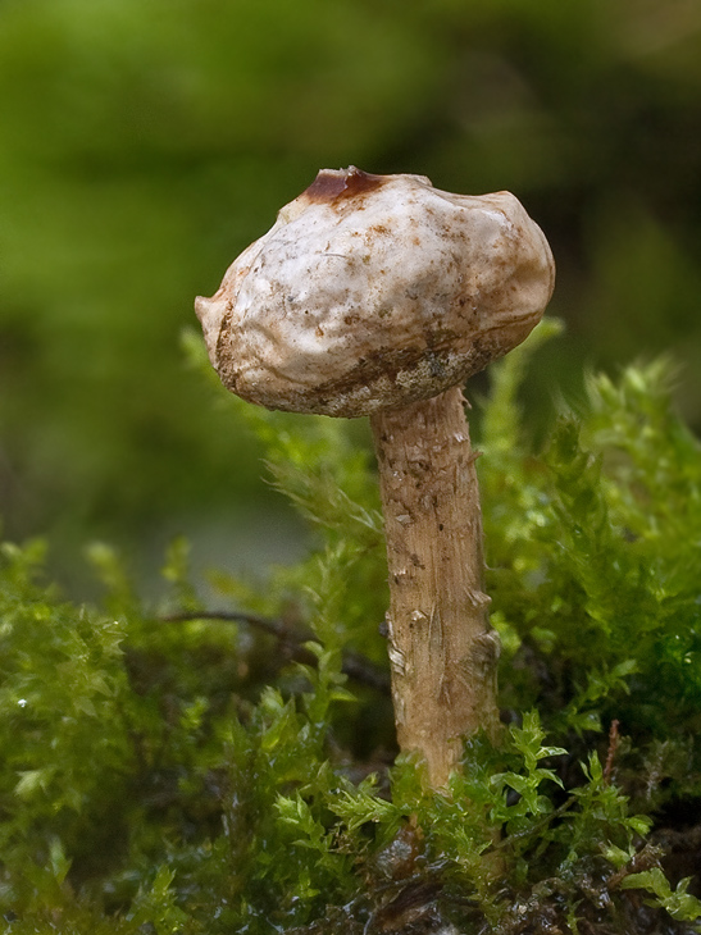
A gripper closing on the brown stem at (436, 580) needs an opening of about 0.3 cm.
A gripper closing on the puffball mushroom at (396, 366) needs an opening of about 0.9 cm.
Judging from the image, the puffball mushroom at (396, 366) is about 1.8 cm long.
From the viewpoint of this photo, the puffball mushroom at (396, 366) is 4.0 cm away.
